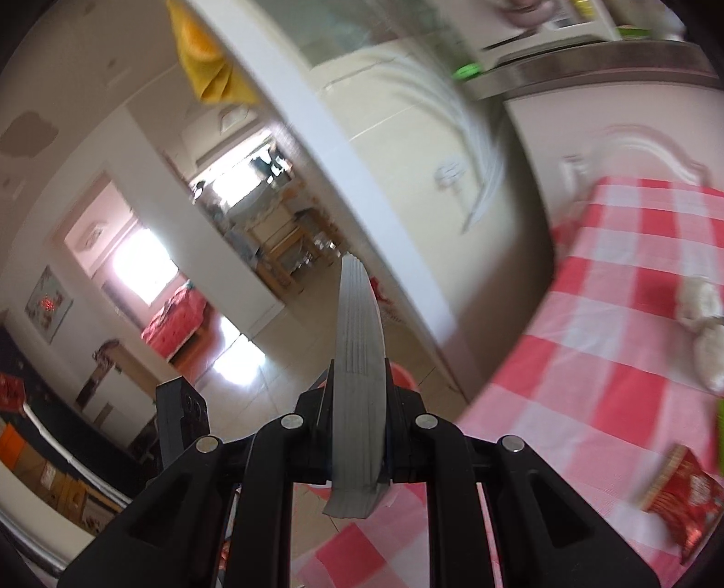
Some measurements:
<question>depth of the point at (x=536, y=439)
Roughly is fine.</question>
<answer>16 cm.</answer>
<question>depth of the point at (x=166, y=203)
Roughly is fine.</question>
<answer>168 cm.</answer>
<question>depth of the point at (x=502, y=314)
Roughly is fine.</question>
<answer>58 cm.</answer>
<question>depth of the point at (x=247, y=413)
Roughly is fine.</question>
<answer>145 cm.</answer>
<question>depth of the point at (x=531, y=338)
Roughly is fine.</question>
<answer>22 cm.</answer>
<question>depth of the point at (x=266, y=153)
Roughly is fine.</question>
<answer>434 cm.</answer>
